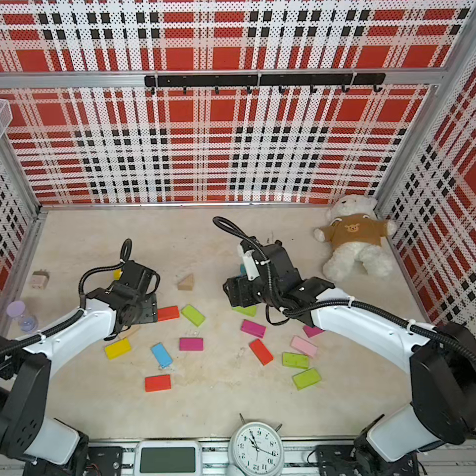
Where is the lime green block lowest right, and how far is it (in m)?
(306, 377), 0.866 m
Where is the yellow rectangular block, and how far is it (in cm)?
(117, 348), 91.4 cm
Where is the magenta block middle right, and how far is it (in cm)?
(246, 325), 94.7 cm
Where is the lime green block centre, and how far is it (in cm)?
(189, 311), 97.4 cm
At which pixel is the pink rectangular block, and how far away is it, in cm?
(299, 344), 91.6 cm
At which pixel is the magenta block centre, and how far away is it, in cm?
(185, 344), 91.9 cm
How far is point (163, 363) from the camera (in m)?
0.890
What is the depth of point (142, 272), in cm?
73.1
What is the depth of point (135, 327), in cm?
94.8
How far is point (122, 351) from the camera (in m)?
0.906
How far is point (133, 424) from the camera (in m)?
0.809
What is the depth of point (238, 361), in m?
0.895
